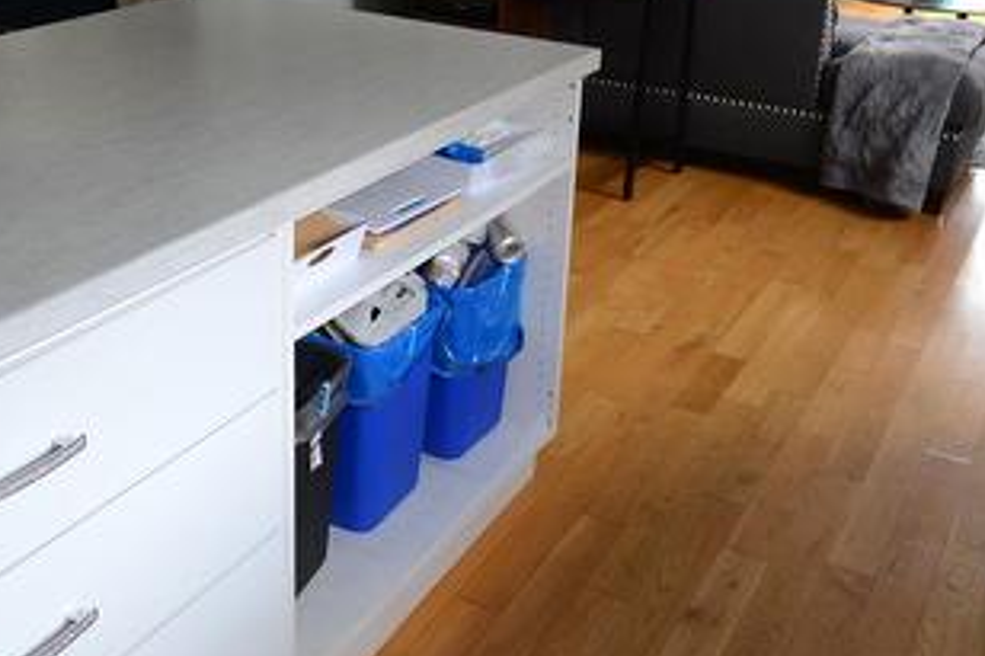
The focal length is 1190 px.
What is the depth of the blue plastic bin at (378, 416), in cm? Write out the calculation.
Opposite edges: (431, 302), (338, 527)
Actual size ≈ 38.9 cm
Size in the image = √((431 − 338)² + (527 − 302)²) = 243 px
Depth = focal length × actual size ÷ size in the image = 1190 × 38.9 ÷ 243 = 190.5 cm
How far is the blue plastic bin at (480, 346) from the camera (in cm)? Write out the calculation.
Opposite edges: (487, 260), (471, 450)
Actual size ≈ 33.8 cm
Size in the image = √((487 − 471)² + (450 − 260)²) = 191 px
Depth = focal length × actual size ÷ size in the image = 1190 × 33.8 ÷ 191 = 210.6 cm
